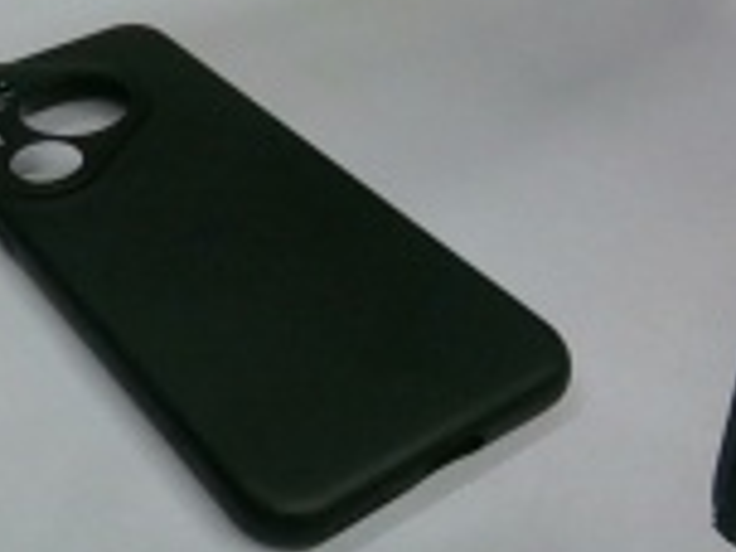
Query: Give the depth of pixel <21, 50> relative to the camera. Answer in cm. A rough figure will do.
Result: 30 centimetres
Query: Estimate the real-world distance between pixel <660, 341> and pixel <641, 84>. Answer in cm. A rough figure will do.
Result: 10 centimetres
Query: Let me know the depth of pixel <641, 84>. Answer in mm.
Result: 314 millimetres
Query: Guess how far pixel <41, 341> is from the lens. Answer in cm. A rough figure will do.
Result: 22 centimetres
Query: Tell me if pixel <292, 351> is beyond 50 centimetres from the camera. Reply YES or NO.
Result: NO
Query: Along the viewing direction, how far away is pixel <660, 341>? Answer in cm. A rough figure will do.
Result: 24 centimetres
